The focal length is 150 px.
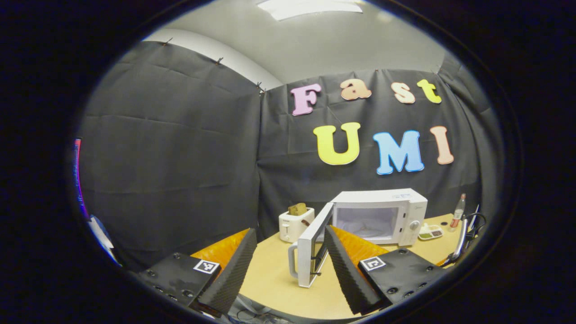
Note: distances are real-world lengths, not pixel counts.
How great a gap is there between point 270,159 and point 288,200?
417 mm

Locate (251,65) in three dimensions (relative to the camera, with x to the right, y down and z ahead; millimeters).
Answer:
(-704, -2145, 2067)

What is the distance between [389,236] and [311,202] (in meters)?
0.63

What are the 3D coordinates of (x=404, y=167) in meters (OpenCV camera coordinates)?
(0.808, 0.019, 0.757)

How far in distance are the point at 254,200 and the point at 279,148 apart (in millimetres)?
532

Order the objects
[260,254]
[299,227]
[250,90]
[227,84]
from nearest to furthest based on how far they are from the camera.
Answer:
1. [260,254]
2. [299,227]
3. [227,84]
4. [250,90]

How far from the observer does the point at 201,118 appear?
819mm

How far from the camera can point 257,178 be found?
119.3 centimetres

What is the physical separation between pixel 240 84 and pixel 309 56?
1.73 meters

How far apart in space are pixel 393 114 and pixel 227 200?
1.42 metres

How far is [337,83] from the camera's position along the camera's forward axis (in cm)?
107.2

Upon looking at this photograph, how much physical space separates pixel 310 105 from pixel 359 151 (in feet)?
2.06

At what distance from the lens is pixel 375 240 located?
476mm

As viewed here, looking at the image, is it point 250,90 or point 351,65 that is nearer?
point 250,90

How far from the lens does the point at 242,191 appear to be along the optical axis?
1036 mm

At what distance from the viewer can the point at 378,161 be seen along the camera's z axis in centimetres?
84.9

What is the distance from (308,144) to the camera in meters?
1.09

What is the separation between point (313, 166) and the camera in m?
1.04

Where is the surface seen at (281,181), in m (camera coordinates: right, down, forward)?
(-0.050, 0.151, 1.131)

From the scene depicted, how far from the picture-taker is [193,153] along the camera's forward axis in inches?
29.69

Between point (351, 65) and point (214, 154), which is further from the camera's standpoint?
point (351, 65)

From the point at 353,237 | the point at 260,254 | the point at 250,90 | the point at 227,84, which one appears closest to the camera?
the point at 353,237

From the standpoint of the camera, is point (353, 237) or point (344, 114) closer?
point (353, 237)
